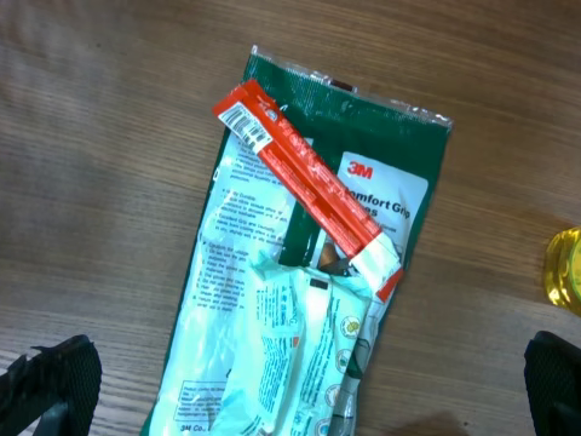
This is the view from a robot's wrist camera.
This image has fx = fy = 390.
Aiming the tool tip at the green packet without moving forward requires 3.7 centimeters to the right and 0.6 centimeters up.
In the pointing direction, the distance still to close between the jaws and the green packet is 18.3 centimeters.
